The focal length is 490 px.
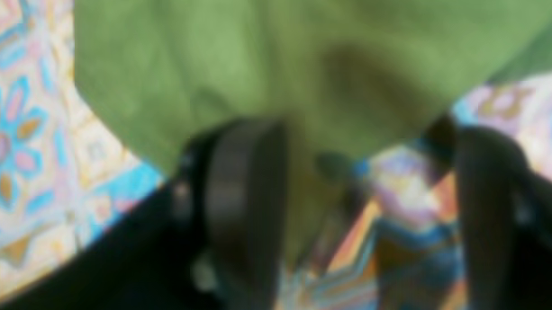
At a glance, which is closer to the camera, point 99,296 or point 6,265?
point 99,296

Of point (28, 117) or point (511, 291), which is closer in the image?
point (511, 291)

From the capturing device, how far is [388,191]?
0.175m

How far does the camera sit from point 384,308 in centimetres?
17.1

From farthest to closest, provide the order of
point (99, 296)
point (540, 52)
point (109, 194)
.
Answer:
point (109, 194) > point (540, 52) > point (99, 296)

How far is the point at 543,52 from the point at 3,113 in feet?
0.846

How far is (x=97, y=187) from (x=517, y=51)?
190 mm

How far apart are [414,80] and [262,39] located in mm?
56

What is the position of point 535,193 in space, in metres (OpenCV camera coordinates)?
(0.045, 0.007, 0.080)

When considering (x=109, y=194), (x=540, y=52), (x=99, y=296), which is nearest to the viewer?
(x=99, y=296)

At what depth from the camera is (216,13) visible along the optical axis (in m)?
0.184

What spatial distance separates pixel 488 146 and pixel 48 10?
241 mm

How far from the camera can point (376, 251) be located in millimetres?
175

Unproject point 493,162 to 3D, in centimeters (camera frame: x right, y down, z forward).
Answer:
(4.3, 0.1, 9.2)

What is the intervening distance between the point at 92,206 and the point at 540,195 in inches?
8.26

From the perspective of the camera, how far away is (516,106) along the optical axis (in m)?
0.155

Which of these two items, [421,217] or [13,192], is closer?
[421,217]

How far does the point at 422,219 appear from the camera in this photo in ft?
0.549

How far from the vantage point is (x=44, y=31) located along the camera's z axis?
0.883 ft

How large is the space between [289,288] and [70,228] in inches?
4.60

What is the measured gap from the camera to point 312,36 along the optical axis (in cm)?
16.8

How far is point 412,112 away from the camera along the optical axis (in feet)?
0.513

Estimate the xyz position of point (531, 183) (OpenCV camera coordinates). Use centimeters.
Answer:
(4.6, 0.5, 8.2)
